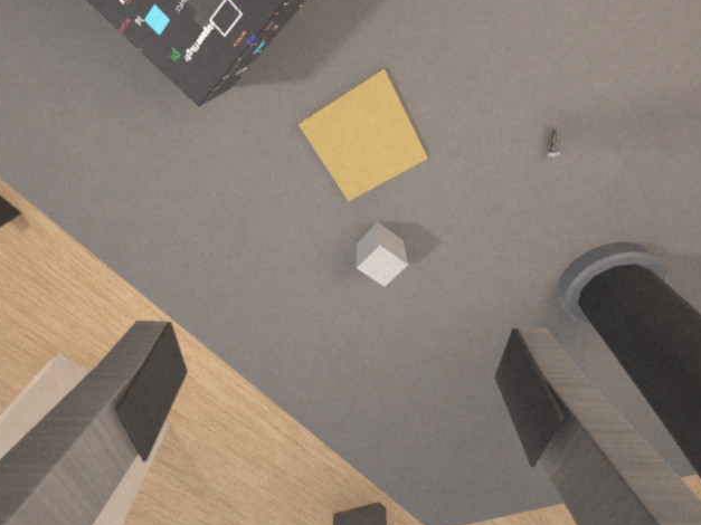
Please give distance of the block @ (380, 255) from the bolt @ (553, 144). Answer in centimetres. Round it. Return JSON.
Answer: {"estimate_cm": 16}
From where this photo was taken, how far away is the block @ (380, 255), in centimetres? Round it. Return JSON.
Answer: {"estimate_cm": 30}
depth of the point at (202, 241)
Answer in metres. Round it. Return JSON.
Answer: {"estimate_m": 0.35}
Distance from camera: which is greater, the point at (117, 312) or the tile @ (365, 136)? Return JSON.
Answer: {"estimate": "point at (117, 312)"}
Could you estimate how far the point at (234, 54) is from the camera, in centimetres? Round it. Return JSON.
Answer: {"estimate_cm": 20}
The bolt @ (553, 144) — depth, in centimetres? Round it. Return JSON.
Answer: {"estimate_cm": 28}
